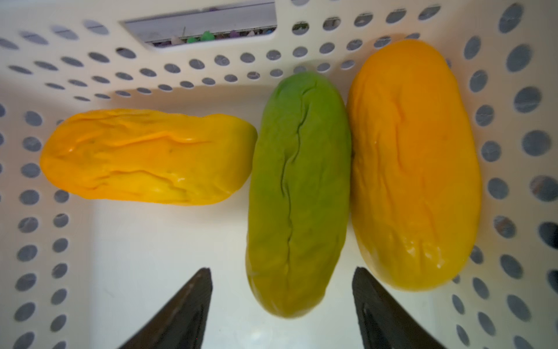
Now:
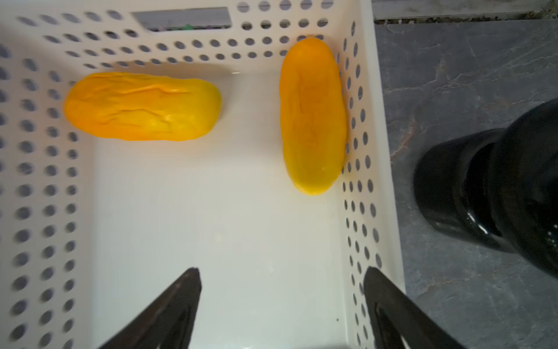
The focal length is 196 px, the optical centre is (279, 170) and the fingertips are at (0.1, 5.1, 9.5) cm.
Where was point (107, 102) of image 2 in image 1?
[94, 161]
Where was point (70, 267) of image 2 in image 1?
out of view
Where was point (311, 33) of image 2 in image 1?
[401, 32]
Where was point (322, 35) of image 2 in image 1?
[418, 34]
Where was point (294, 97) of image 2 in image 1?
[389, 145]
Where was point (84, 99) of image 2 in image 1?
[62, 155]
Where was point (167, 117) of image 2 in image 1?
[180, 182]
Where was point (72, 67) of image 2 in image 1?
[59, 102]
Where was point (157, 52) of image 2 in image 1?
[166, 76]
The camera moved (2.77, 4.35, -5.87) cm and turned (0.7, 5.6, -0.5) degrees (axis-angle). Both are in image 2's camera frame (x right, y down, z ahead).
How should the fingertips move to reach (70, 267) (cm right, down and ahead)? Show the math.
In image 1: out of view, so can't triangulate
Estimated depth ≈ 15.8 cm
Right of the camera ≈ -17.0 cm
Down from the camera ≈ 7.3 cm
From the fingertips = (right, down, depth) - fingertips = (-17.0, 7.3, 15.8) - (0.1, 5.1, 9.5) = (-17.1, 2.2, 6.3) cm
If I closed now, would that point be between the fingertips? no
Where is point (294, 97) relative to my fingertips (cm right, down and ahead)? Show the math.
In image 1: (389, 145)
Lens distortion: small
With the camera's turn undone = (389, 145) rotated by (-0.7, -5.6, 0.5) degrees = (365, 149)
Parallax in x = 365 - 294 = 71 px
Pixels from centre = 365 - 279 = 86 px
Depth = (focal length · move right - pixels from centre · move ahead) / parallax = (196 · 2.77 - 86 · (-5.87)) / 71 = (542.92 - (-504.82)) / 71 = 1047.74 / 71 = 14.8 cm
Right of the camera ≈ 1.2 cm
Down from the camera ≈ -5.1 cm
From the fingertips = (right, down, depth) - fingertips = (1.2, -5.1, 14.8) - (0.1, 5.1, 9.5) = (1.1, -10.2, 5.3) cm
If I closed now, would that point be between the fingertips? no
